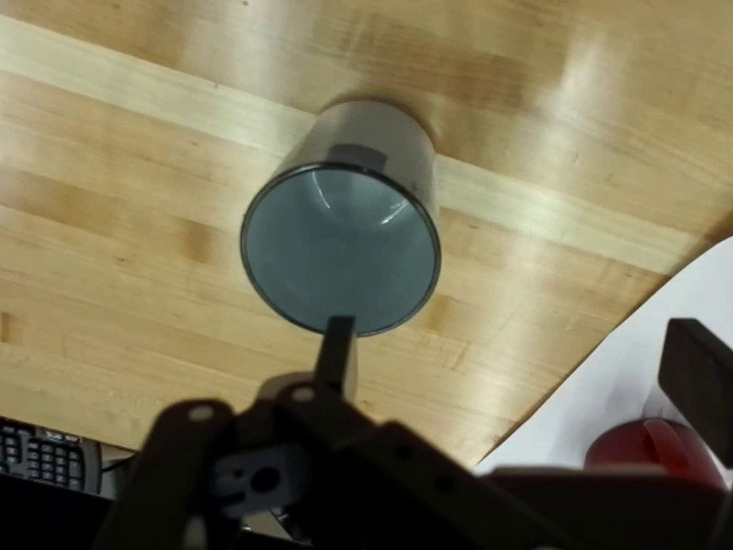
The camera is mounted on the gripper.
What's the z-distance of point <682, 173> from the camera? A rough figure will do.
26 cm

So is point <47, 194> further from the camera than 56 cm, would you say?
nope

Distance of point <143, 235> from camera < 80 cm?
yep

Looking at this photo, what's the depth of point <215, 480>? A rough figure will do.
10 cm

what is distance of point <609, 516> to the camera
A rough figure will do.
8 cm

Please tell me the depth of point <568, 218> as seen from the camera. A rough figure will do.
28 cm

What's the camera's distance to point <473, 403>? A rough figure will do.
36 cm

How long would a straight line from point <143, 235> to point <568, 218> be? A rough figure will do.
23 cm

